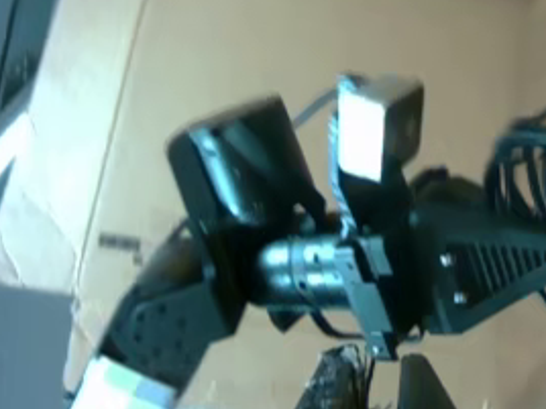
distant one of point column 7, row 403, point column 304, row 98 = point column 7, row 403
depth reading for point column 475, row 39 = 41.0 in
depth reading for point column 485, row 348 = 40.7 in
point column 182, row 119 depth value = 41.0 in
